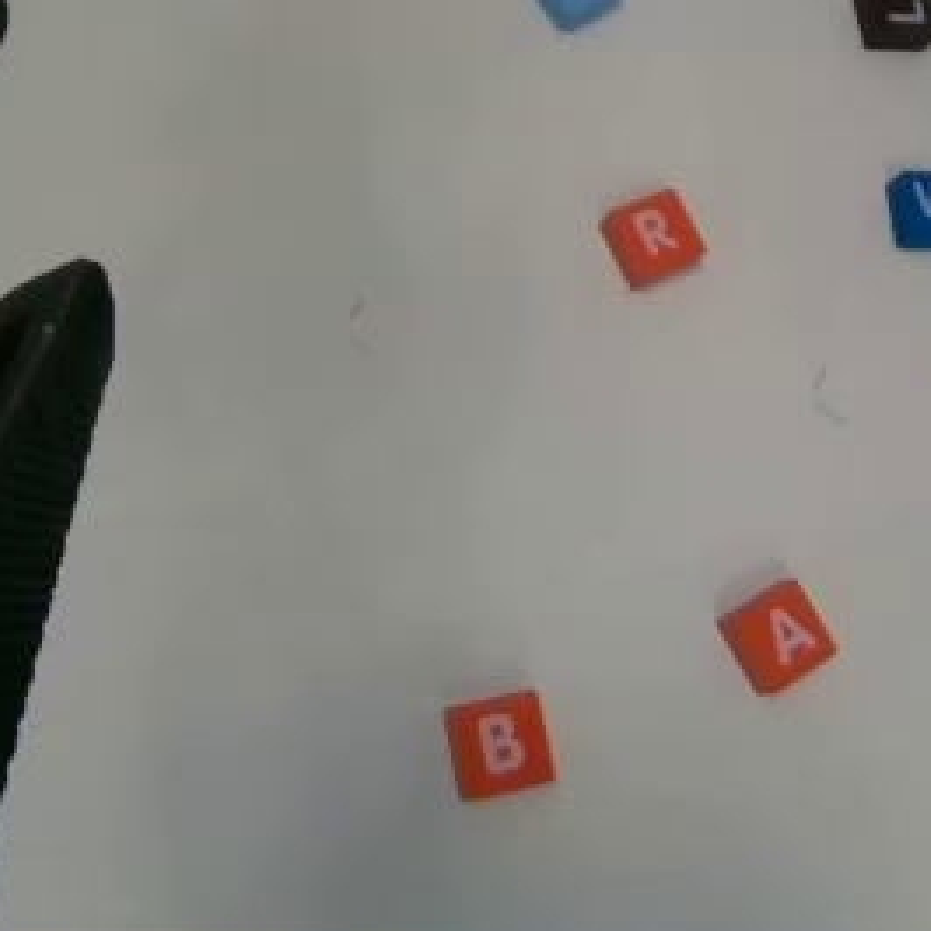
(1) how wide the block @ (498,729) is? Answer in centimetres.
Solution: 3 centimetres.
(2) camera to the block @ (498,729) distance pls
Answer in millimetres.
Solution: 365 millimetres.
